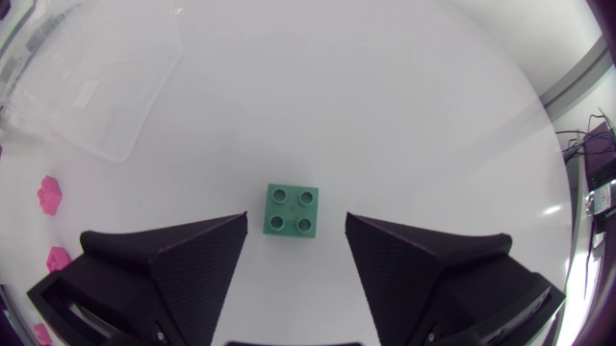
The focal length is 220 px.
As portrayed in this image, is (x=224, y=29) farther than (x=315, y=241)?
Yes

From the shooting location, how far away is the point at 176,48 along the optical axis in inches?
7.46

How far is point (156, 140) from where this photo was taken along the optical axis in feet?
0.507

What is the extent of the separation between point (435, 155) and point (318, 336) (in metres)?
0.176

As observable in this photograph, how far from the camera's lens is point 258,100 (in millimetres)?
172

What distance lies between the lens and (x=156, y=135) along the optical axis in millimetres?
156

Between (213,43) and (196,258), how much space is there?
211mm

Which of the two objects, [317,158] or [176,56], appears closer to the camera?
[317,158]

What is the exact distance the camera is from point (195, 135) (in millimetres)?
158

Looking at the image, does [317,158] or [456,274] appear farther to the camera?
[317,158]

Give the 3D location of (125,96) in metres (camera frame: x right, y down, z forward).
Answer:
(-0.180, -0.068, 0.166)

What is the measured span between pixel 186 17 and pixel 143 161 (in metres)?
0.199

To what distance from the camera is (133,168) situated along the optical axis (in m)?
0.145

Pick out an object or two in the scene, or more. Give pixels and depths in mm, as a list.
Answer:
- green brick [292,211]: 129 mm

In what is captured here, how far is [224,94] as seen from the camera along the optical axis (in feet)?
0.564

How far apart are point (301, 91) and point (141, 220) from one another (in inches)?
6.60

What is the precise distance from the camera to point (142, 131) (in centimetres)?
15.6

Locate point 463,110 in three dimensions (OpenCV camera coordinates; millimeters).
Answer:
(184, -59, 191)
